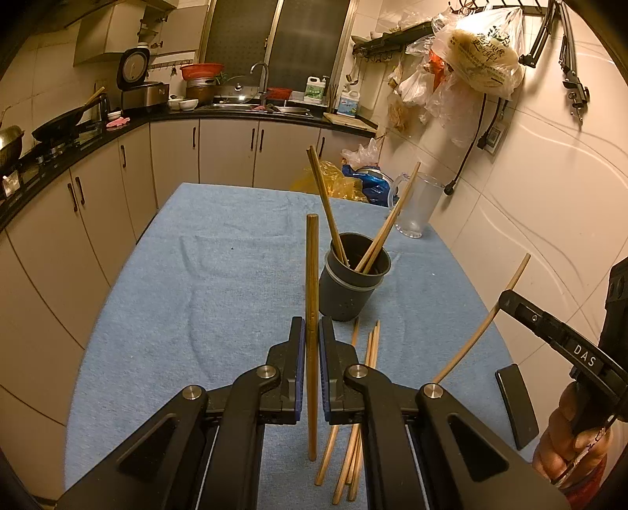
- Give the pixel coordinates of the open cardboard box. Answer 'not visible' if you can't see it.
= not visible
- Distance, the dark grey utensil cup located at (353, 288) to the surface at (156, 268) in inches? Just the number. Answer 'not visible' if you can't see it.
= 12.0
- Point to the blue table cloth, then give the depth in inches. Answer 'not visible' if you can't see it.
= (220, 283), 13.5 inches
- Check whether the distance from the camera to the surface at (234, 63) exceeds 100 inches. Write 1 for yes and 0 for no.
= 0
